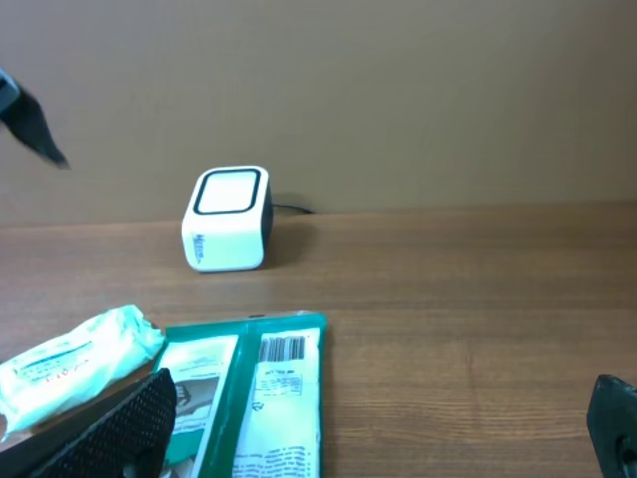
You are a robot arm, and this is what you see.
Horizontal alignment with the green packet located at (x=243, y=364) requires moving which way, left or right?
left
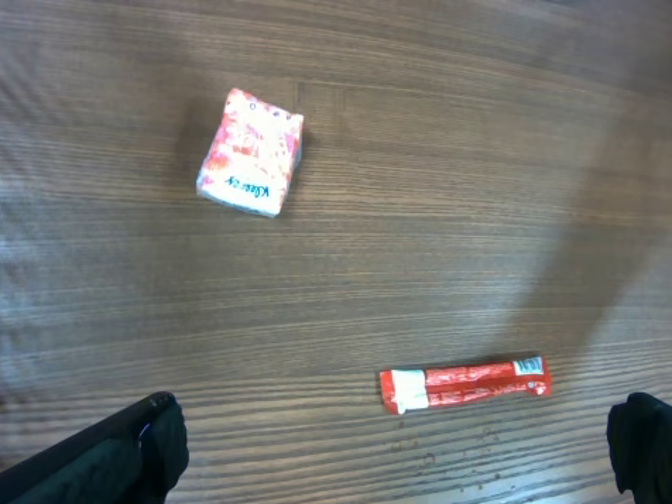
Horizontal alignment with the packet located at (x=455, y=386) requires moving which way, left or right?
right
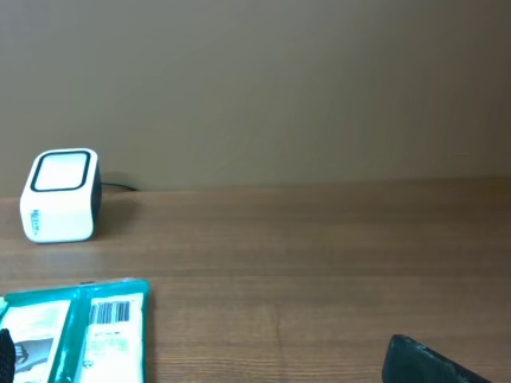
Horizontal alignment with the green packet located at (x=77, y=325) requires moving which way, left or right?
left
